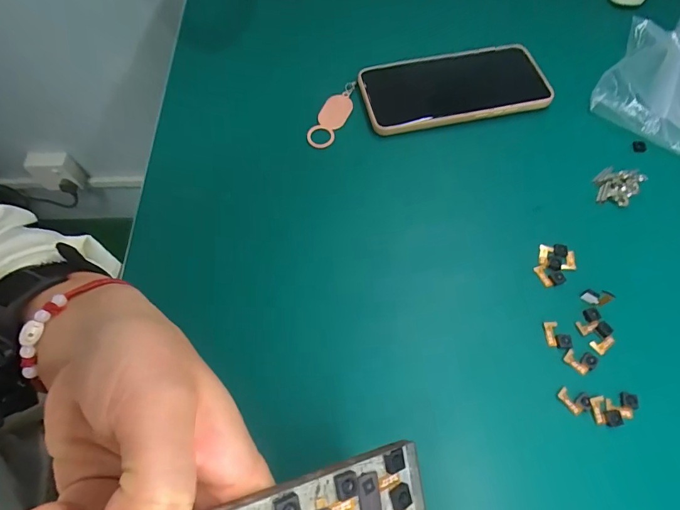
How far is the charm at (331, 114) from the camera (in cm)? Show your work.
Edges: (354, 80), (313, 148)
True size ≈ 6.9 cm
Size in pixels = √((354 − 313)² + (148 − 80)²) = 79 px
Focal length ≈ 410 px
Depth = focal length × true size / size in pixels = 410 × 6.9 / 79 = 35.8 cm
